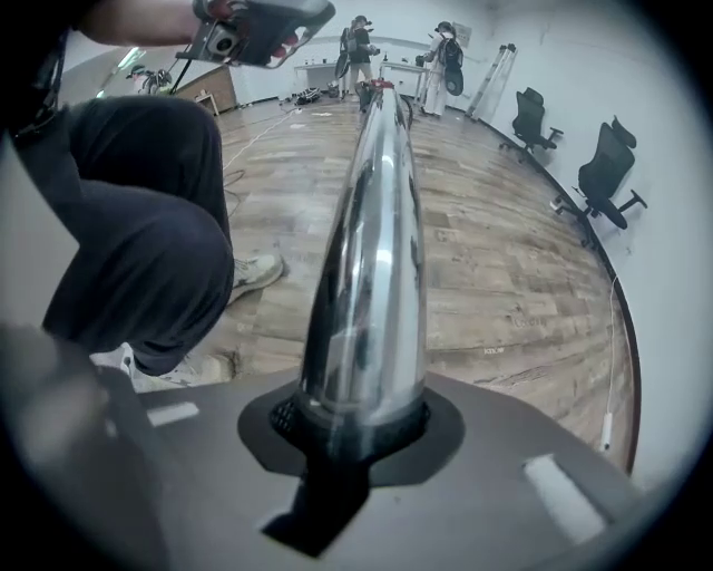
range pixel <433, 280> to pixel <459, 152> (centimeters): 146.5
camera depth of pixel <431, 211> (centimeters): 71.8
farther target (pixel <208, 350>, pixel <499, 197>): pixel <499, 197>
